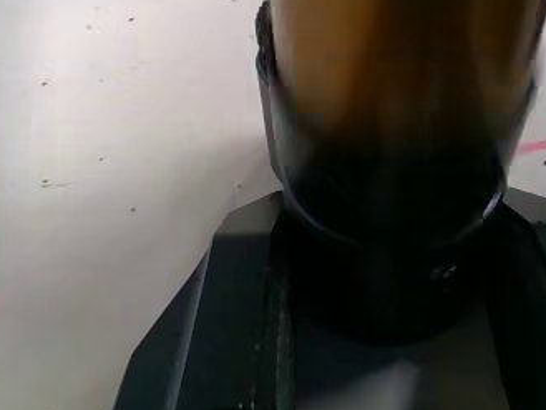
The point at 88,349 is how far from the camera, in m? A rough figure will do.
About 0.09 m
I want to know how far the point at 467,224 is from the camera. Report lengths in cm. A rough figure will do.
About 7 cm
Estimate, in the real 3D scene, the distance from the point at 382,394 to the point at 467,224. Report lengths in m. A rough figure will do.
About 0.03 m
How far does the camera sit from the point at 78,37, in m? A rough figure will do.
About 0.13 m
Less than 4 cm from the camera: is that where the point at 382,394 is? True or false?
False
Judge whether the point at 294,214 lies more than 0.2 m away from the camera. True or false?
False
